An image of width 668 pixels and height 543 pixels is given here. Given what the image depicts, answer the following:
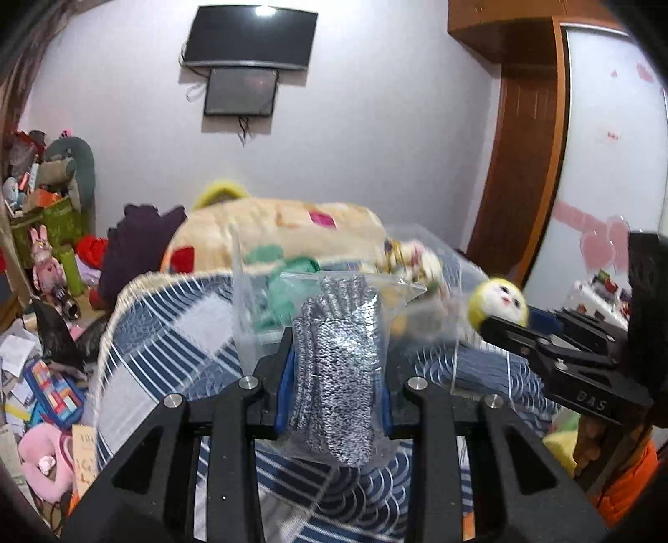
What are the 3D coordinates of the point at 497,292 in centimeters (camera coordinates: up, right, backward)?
(-1.6, 11.4, -15.3)

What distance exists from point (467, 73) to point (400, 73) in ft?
2.460

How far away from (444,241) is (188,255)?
222.3cm

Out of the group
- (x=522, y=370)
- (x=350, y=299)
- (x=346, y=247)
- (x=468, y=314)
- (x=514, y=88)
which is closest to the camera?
(x=350, y=299)

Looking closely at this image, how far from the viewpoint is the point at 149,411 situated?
153 mm

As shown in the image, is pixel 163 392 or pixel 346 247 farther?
pixel 346 247

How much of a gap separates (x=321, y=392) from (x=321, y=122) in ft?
5.316

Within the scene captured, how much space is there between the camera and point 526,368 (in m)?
0.223

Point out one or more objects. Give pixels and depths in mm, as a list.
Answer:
- wooden wardrobe (522, 146): 1524 mm

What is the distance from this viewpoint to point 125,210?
0.620 m

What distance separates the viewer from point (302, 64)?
3.635 ft

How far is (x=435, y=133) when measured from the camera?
1.675m

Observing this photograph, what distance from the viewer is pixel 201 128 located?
1.157 m

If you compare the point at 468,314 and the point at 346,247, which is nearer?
the point at 468,314

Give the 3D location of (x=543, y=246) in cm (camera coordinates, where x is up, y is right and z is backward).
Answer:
(12.7, 112.6, -104.0)

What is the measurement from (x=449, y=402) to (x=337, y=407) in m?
0.039

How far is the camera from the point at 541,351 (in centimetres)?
10.6

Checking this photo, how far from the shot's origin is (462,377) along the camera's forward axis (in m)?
0.217
